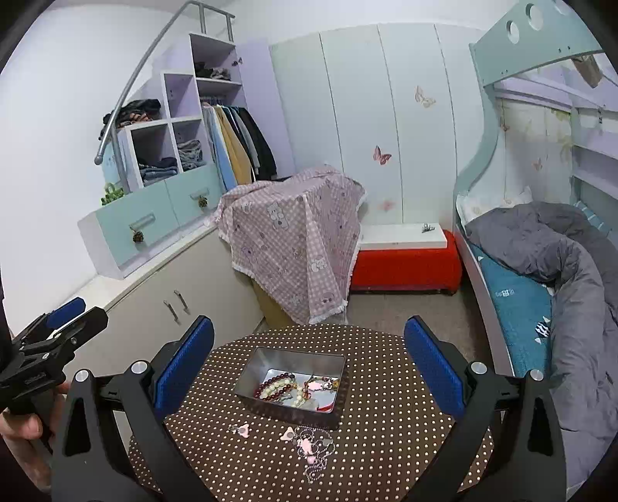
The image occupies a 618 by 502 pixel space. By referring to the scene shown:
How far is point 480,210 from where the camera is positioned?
47.16 inches

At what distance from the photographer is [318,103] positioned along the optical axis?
4.516ft

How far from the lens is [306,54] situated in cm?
121.1

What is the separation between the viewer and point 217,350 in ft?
1.446

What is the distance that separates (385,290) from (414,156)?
92.5 cm

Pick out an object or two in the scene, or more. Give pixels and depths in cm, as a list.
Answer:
- round brown polka-dot table (386, 417): 25.9 cm
- metal tin (255, 373): 33.4 cm

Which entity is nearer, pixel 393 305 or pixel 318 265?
pixel 318 265

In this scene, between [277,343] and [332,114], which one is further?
[332,114]

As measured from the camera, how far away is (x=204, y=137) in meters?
1.124

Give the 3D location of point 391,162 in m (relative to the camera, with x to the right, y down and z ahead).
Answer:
(0.551, -0.590, 1.428)

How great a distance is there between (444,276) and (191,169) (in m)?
1.552

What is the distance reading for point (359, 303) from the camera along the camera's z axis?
5.006 ft

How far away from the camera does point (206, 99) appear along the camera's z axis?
125.2 cm

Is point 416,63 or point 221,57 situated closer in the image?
point 416,63

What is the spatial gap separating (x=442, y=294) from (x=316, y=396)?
1.399 metres

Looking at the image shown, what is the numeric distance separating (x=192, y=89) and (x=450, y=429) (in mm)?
1618

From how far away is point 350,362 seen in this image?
365mm

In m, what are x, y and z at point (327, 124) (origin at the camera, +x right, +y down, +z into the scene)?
(0.132, -0.855, 1.433)
